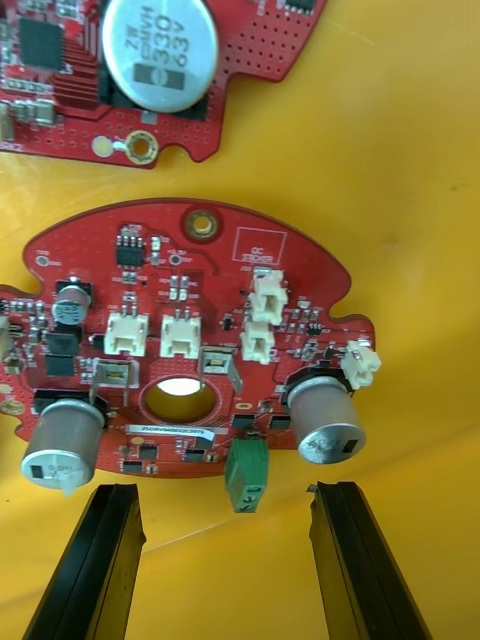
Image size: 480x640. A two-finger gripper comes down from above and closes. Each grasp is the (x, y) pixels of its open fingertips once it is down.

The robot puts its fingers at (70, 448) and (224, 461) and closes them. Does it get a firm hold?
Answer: No

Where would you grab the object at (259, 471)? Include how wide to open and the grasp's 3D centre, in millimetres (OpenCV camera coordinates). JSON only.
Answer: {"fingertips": [[191, 456], [290, 468]], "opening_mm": 32, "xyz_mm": [4, 45, 116]}

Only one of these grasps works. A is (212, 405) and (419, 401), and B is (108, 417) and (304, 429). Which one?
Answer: A

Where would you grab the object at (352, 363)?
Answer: [[254, 377], [392, 395]]

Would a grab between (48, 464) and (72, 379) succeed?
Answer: Yes

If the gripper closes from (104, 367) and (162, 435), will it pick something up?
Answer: No

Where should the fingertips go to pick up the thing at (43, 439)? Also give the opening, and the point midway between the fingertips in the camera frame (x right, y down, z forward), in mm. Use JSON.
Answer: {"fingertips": [[21, 380], [118, 458]], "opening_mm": 36, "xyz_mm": [-38, 28, 96]}

